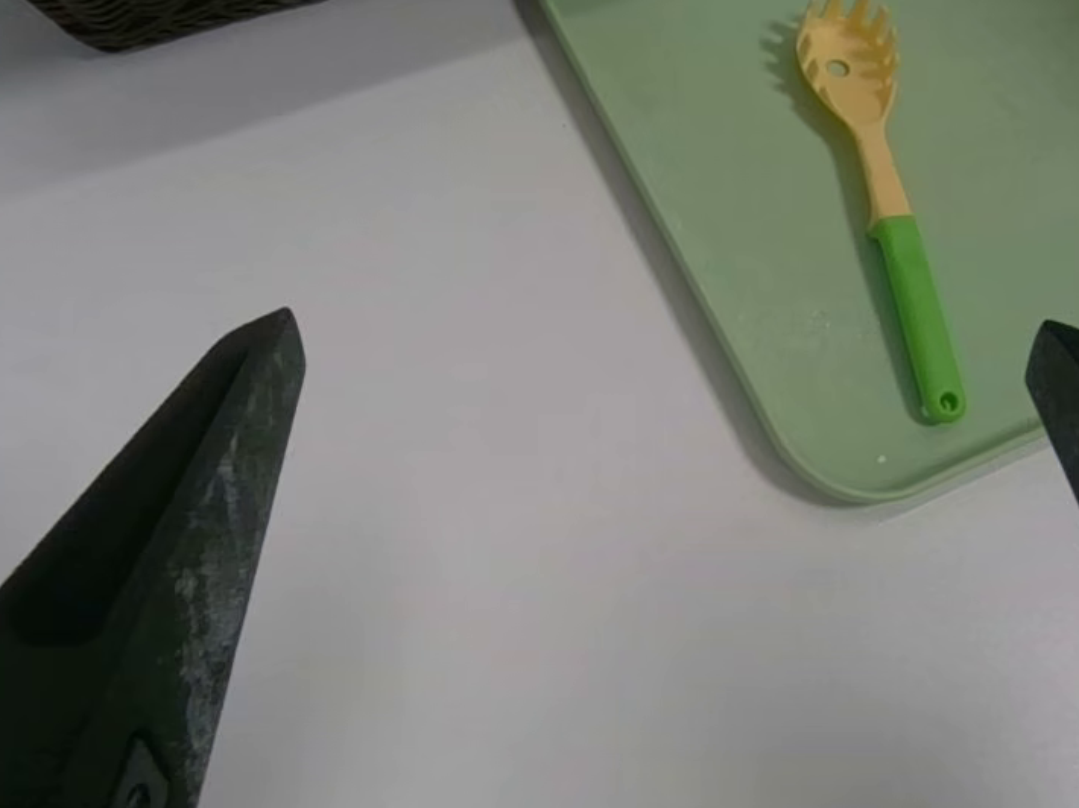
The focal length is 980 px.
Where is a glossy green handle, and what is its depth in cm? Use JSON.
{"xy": [895, 231], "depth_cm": 34.8}
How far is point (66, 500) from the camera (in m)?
0.309
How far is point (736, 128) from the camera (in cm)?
37.7
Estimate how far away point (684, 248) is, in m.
0.345
